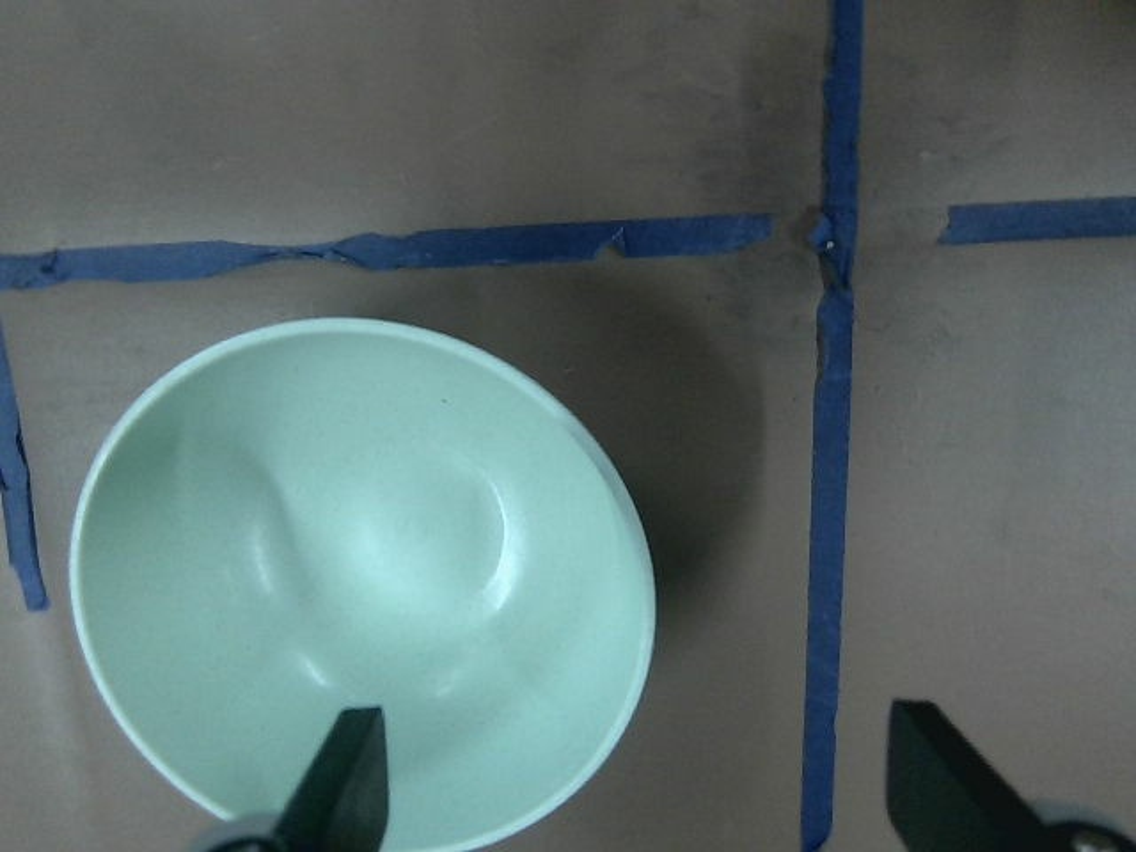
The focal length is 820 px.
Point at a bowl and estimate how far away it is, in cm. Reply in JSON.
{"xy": [341, 513], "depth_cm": 23.7}
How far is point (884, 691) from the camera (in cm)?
24.8
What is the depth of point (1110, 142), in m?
0.209
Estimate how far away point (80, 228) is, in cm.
22.1
